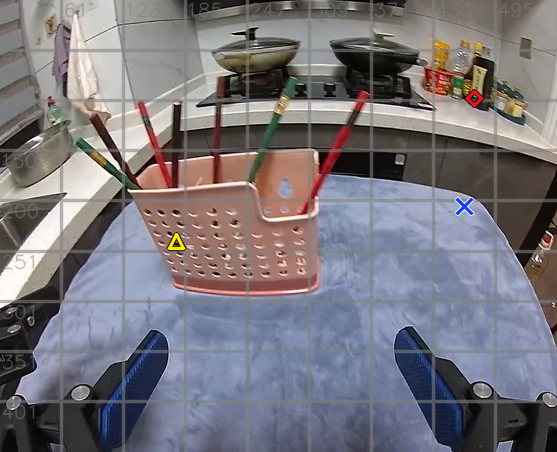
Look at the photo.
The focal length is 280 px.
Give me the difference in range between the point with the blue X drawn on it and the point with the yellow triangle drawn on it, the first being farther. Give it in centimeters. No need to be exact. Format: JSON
{"answer_cm": 14}

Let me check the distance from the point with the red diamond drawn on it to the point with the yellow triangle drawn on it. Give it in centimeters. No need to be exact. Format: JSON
{"answer_cm": 116}

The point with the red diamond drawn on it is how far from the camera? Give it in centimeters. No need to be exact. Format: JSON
{"answer_cm": 82}

